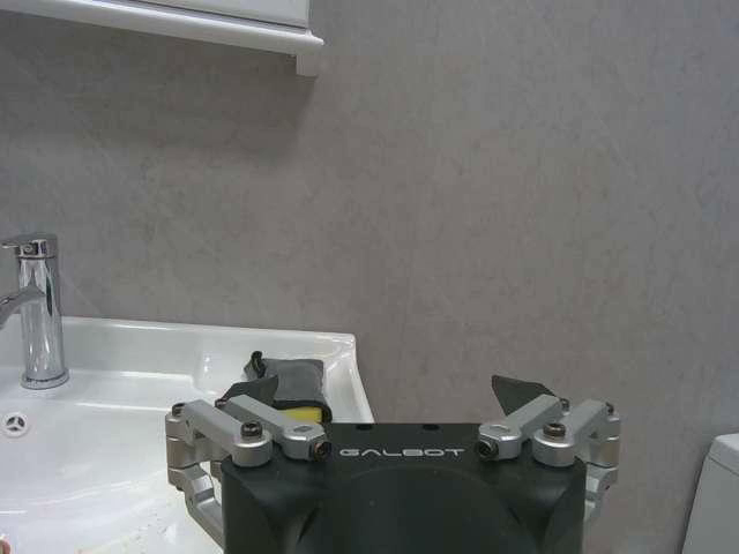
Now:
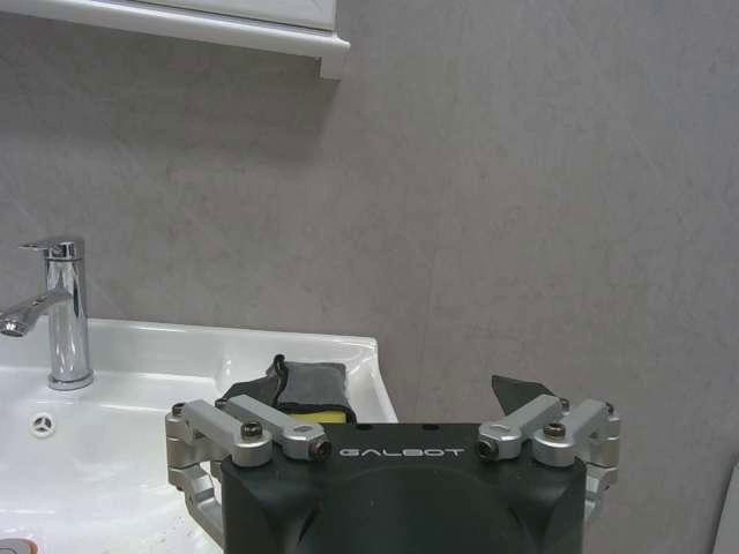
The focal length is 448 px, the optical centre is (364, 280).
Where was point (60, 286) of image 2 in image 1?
[32, 285]
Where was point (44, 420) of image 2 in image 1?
[17, 420]
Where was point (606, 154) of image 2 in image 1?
[581, 151]
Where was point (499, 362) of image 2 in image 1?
[477, 358]
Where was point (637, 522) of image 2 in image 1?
[614, 513]
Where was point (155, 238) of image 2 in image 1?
[131, 235]
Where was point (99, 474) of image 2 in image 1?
[74, 473]
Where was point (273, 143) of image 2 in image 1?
[249, 140]
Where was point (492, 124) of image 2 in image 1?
[468, 121]
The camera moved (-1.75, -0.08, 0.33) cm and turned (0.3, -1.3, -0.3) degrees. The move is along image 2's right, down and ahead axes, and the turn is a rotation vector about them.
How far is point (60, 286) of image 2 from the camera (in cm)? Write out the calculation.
In image 1: (32, 285)
Lens distortion: small
Corrected for the turn = (32, 285) rotated by (-0.3, 1.3, 0.3) degrees = (47, 286)
Parallax in x = 47 − 60 = -13 px
Pixels from centre = 47 − 364 = -317 px
Depth = (focal length × move right − pixels from centre × move ahead) / parallax = (448 × (-1.75) − (-317) × 0.33) / (-13) = (-784 − (-104.61)) / (-13) = -679.39 / (-13) = 52.3 cm
